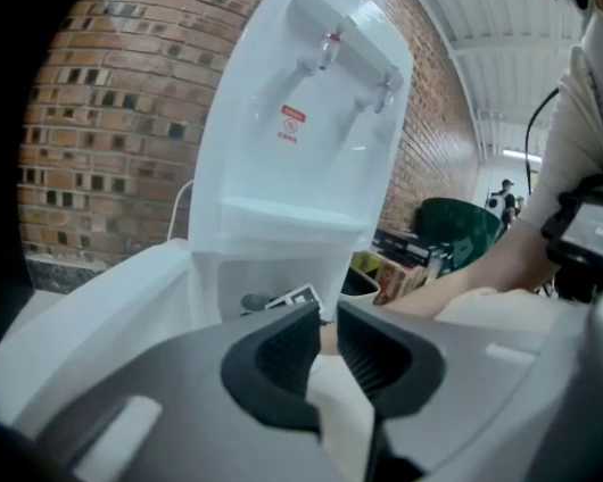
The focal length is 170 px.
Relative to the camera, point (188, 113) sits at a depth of 373 mm.
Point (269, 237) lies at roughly 191 mm from the camera.
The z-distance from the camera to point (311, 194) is 242 mm.
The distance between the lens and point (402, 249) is 664 mm.
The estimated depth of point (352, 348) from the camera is 97 mm.
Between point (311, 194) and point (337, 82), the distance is 178 mm.
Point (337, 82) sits 188 mm from the camera.
